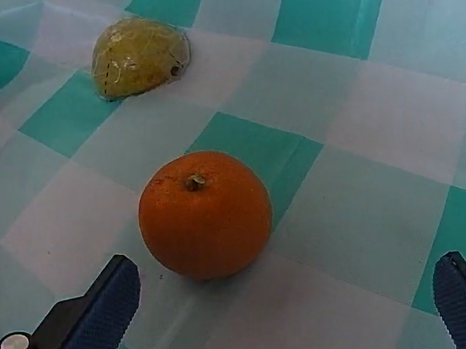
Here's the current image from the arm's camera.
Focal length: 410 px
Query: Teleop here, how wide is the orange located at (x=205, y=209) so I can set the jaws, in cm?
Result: ~4.4 centimetres
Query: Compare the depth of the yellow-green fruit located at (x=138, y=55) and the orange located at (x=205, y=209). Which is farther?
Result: The yellow-green fruit
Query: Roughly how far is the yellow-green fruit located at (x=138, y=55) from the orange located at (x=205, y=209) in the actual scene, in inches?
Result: ~4.7 inches
